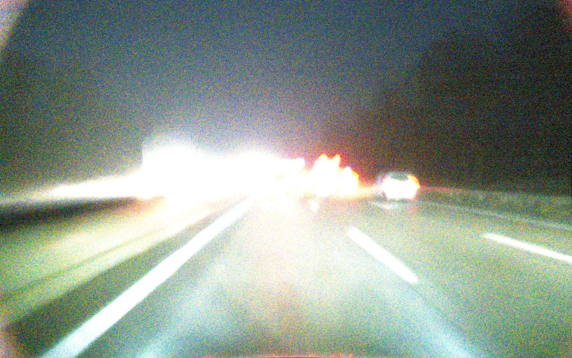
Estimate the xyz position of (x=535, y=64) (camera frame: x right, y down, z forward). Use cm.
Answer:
(2316, -1001, 4550)

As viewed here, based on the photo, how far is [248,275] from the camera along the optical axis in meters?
7.67

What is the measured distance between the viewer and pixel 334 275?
25.8 feet

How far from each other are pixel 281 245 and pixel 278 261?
84.2 inches

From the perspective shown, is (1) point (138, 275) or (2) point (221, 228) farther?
(2) point (221, 228)

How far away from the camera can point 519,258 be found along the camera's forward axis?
32.0 ft

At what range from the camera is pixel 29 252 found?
550 cm

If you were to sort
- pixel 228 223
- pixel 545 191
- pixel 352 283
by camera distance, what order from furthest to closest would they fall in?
1. pixel 545 191
2. pixel 228 223
3. pixel 352 283

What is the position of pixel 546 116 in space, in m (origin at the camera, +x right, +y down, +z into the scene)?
(25.05, -5.56, 47.14)

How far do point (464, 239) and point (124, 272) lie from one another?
878cm

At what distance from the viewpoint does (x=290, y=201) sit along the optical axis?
29.1m

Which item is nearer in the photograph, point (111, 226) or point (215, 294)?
point (215, 294)

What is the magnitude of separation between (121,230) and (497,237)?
970 centimetres

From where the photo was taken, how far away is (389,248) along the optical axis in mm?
10844

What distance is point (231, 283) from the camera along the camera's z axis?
7.13m

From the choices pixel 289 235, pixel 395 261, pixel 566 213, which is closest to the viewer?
pixel 395 261

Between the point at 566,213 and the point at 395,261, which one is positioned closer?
the point at 395,261

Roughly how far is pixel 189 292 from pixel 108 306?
3.75 ft

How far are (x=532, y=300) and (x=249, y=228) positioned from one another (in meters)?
8.98

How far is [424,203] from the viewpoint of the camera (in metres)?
29.8

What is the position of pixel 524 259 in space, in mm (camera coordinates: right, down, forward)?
(4650, 1586, 9571)

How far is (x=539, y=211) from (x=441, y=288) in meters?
20.5

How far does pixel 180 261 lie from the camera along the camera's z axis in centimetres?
881
